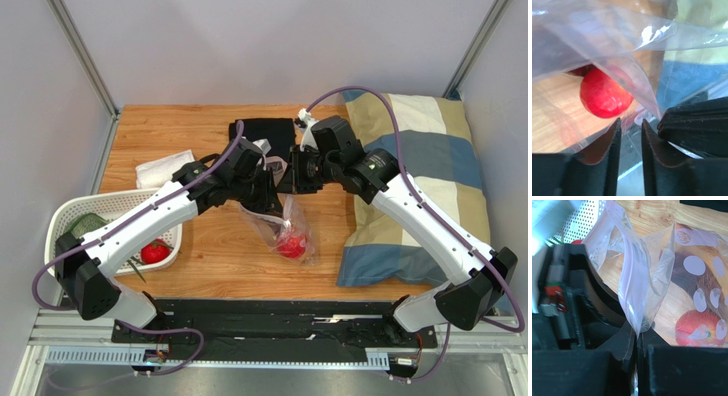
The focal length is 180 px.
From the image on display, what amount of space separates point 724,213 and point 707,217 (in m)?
0.030

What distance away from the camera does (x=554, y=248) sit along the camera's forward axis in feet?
0.445

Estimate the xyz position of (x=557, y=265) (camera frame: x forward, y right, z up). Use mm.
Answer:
(119, -49, 22)

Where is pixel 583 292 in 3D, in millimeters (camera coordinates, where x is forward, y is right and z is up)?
(113, -30, 3)

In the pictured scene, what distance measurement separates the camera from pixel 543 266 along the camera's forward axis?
0.391 ft

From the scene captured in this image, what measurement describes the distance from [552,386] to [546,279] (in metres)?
0.098

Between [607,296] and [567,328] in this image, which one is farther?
[607,296]

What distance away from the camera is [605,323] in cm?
14.0

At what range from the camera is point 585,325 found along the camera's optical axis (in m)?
0.138

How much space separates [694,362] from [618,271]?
18.21 inches

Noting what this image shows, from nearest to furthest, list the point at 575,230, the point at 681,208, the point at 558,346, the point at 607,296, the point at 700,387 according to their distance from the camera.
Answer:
the point at 700,387 → the point at 558,346 → the point at 607,296 → the point at 681,208 → the point at 575,230

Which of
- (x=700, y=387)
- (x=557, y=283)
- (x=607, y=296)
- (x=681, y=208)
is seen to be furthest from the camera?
(x=681, y=208)

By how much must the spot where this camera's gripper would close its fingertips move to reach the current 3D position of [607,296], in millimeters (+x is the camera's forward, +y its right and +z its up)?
(12, -25, 19)

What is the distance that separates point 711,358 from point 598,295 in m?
0.131

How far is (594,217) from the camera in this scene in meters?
0.504

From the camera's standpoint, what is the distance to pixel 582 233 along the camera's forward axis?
1.764 ft

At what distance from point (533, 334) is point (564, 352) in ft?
0.365

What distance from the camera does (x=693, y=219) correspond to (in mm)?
355

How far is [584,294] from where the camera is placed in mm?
114

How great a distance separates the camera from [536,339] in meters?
0.130

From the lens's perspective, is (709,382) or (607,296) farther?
(607,296)

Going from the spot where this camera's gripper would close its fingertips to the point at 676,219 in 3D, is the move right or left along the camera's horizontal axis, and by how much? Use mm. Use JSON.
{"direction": "right", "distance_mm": 96}

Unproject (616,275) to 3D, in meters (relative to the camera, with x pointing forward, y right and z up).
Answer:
(0.488, -0.036, 0.061)

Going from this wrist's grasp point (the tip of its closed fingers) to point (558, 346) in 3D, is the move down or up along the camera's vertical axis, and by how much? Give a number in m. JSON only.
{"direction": "down", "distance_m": 0.019}

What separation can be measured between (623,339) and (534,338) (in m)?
0.077

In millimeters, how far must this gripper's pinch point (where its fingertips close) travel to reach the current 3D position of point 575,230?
496

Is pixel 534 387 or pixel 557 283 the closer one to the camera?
pixel 534 387
